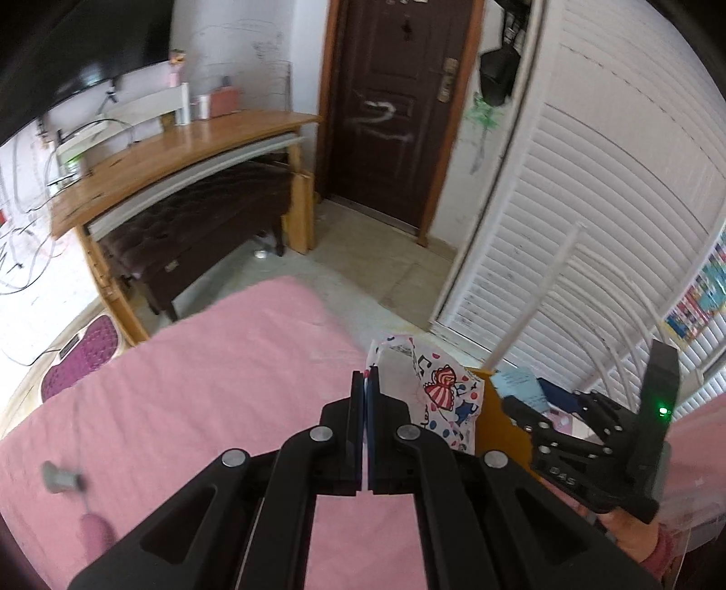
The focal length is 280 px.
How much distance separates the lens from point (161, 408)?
0.594 feet

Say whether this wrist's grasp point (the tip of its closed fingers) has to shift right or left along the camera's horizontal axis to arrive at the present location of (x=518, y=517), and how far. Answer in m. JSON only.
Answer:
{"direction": "right", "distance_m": 0.036}

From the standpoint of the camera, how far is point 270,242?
1509mm

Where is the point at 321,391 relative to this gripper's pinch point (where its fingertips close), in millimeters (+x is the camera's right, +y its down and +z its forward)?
(-35, 32, 88)

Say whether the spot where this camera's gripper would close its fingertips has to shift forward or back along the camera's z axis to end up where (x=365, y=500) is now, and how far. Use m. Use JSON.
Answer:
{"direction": "forward", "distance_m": 0.034}

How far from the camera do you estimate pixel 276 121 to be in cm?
95.8

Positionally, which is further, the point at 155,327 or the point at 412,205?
the point at 412,205

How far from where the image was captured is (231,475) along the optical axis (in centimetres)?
5.9

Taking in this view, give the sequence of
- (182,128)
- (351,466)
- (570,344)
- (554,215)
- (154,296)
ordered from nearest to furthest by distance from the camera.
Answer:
(351,466), (554,215), (154,296), (570,344), (182,128)

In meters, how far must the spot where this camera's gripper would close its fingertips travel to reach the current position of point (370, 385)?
0.024

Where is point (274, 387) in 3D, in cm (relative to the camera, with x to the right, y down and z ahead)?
(-7.4, 6.5, 21.4)

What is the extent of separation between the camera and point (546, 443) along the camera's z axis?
0.503 feet

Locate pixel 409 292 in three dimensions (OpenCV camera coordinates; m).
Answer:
(0.226, -0.088, 1.404)

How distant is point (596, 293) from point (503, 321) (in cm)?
64.1

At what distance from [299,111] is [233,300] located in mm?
1857

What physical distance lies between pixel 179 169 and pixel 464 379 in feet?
3.224

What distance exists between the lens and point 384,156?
151.1cm

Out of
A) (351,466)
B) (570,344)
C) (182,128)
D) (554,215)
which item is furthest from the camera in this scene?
(182,128)

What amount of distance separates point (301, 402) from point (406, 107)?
1596 mm

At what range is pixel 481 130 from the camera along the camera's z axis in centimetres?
107.3

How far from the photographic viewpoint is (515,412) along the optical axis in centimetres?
19.6

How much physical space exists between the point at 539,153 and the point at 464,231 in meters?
0.938

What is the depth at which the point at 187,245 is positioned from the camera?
2.637 feet

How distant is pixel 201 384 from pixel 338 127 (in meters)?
1.815

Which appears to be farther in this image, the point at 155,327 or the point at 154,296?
the point at 155,327

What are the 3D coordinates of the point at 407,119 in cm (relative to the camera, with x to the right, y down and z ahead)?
(23.8, -106.2, 128.0)

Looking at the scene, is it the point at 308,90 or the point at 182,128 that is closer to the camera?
the point at 182,128
